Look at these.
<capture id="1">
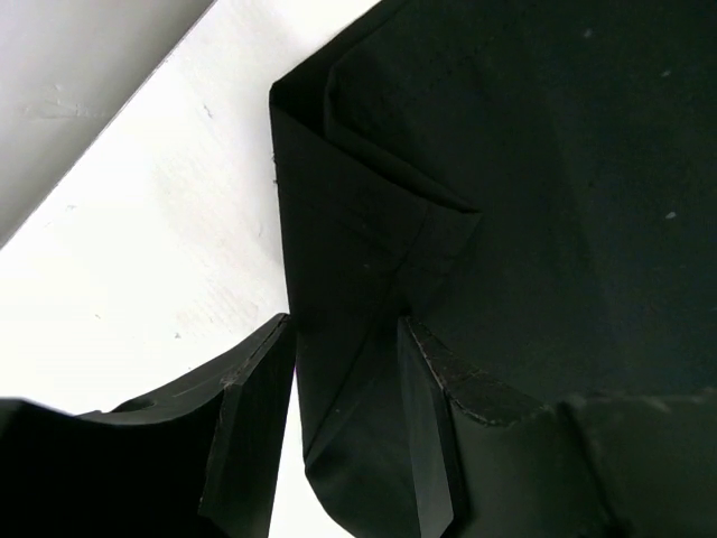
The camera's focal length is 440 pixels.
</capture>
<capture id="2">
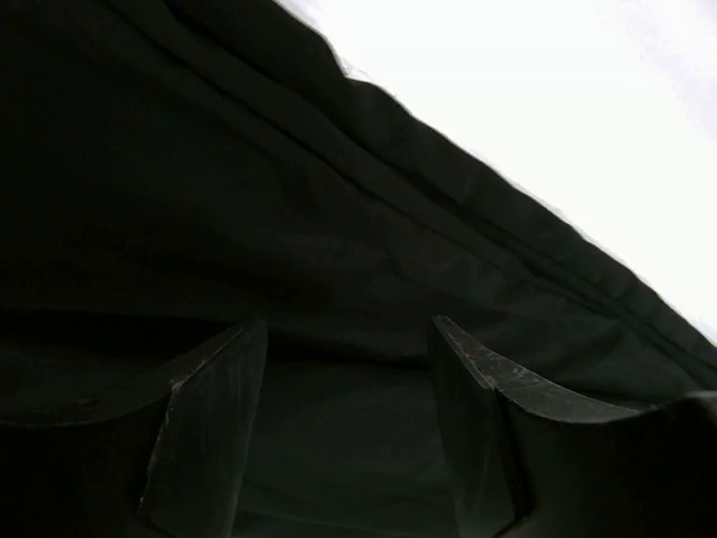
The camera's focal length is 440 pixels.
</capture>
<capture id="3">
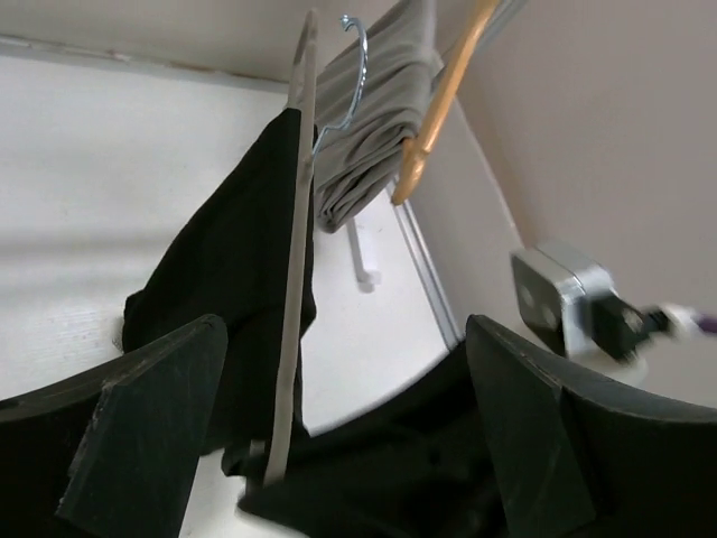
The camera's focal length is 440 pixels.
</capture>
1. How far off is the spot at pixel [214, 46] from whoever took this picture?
Maybe 0.665 m.
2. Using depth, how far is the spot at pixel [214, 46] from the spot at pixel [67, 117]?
It's about 0.245 m.
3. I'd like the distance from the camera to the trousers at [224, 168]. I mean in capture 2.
Roughly 0.155 m from the viewpoint.
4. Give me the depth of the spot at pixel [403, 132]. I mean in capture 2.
I'd estimate 0.171 m.
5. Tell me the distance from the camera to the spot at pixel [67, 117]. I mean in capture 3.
0.533 m or so.
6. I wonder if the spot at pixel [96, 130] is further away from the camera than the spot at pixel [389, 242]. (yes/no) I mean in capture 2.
No.
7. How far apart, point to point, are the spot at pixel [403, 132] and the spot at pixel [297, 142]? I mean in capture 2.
The distance is about 0.042 m.
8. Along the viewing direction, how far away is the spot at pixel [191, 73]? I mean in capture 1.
About 0.143 m.
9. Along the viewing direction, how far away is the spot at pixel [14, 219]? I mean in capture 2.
It's roughly 0.147 m from the lens.
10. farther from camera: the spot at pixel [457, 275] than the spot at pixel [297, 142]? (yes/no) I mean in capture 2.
Yes.
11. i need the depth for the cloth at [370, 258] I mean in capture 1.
The camera is 0.144 m from the cloth at [370, 258].
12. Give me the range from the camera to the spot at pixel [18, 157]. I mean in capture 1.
Close to 0.165 m.
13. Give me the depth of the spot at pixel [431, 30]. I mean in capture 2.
Roughly 0.166 m from the viewpoint.
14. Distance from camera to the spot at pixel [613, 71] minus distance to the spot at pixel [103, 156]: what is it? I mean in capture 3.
By about 0.091 m.
